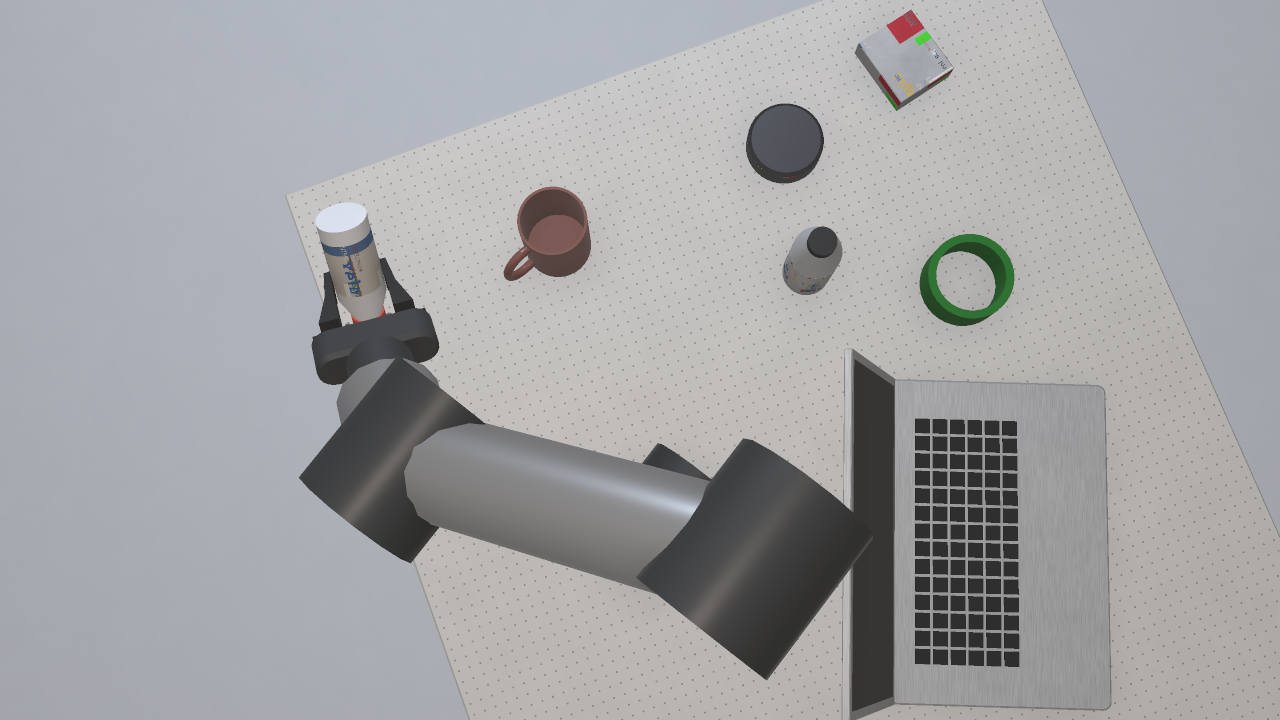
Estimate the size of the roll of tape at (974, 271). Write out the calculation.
Physical size ≈ 10.3 cm
Opposite edges: (933, 314), (1000, 246)
Size in pixels = √((1000 - 933)² + (314 - 246)²) = 95 px
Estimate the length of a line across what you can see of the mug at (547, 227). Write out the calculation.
Physical size ≈ 9.5 cm
Opposite edges: (547, 187), (547, 274)
Size in pixels = 274 - 187 = 87 px
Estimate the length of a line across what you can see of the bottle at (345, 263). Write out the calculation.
Physical size ≈ 4.2 cm
Opposite edges: (329, 268), (377, 254)
Size in pixels = √((377 - 329)² + (268 - 254)²) = 50 px
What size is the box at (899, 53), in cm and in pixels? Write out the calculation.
Physical size ≈ 8.7 cm
Opposite edges: (881, 29), (926, 91)
Size in pixels = √((926 - 881)² + (91 - 29)²) = 77 px
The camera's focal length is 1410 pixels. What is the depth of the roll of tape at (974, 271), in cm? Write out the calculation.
Distance from the camera = focal length · physical size / size in pixels = 1410 · 10.3 / 95 = 152.9 cm
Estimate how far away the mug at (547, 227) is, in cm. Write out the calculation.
Distance from the camera = focal length · physical size / size in pixels = 1410 · 9.5 / 87 = 154.0 cm
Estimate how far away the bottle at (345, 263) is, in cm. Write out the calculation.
Distance from the camera = focal length · physical size / size in pixels = 1410 · 4.2 / 50 = 118.4 cm
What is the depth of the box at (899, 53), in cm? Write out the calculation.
Distance from the camera = focal length · physical size / size in pixels = 1410 · 8.7 / 77 = 159.3 cm
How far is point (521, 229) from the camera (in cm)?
148.5
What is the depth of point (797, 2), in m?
2.542
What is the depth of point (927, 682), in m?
1.500
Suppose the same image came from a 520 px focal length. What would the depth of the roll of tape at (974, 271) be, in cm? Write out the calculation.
Distance from the camera = focal length · physical size / size in pixels = 520 · 10.3 / 95 = 56.4 cm
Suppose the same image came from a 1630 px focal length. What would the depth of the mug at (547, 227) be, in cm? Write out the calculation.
Distance from the camera = focal length · physical size / size in pixels = 1630 · 9.5 / 87 = 178.0 cm
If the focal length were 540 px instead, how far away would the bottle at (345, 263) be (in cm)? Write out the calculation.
Distance from the camera = focal length · physical size / size in pixels = 540 · 4.2 / 50 = 45.4 cm
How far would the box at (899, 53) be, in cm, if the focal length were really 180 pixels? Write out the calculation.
Distance from the camera = focal length · physical size / size in pixels = 180 · 8.7 / 77 = 20.3 cm
